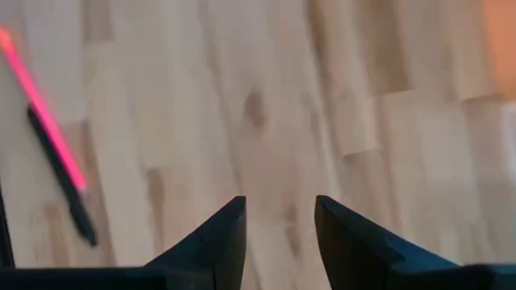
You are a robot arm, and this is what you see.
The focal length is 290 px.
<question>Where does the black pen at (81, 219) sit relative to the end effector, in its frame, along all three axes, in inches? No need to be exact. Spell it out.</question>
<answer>seven inches to the left, four inches down, five inches forward</answer>
